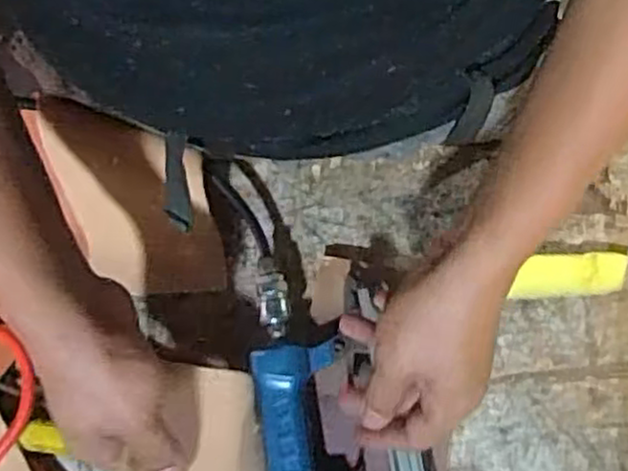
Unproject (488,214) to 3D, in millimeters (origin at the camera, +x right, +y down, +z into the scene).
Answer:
(95, -11, 378)

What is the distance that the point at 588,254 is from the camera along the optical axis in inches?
20.44

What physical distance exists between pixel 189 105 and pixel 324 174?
9.62 inches

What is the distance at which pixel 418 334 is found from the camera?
38.0cm

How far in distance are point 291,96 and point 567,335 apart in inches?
12.21

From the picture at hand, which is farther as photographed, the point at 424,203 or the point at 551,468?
the point at 424,203

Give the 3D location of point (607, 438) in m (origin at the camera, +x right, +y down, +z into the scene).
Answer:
(0.211, 0.145, 0.499)

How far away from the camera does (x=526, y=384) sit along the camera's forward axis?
1.689 ft

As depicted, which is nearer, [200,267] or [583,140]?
[583,140]

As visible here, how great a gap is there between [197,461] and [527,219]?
0.253m

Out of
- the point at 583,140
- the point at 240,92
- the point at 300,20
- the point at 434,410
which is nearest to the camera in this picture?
the point at 300,20

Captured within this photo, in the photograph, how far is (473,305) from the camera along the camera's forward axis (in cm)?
38.1

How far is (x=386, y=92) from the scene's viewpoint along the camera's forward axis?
0.350 metres

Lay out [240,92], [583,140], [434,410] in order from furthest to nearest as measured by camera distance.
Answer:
[434,410] > [583,140] > [240,92]

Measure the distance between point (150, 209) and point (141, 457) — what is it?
18.6cm

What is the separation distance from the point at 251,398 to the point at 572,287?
24.4 cm

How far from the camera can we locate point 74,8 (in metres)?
0.291

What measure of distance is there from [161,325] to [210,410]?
0.094 m

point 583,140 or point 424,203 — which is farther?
point 424,203

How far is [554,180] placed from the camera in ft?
1.178

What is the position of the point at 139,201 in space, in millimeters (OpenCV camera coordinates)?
(-124, -25, 541)

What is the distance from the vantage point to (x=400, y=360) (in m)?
0.384

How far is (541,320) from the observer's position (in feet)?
1.720
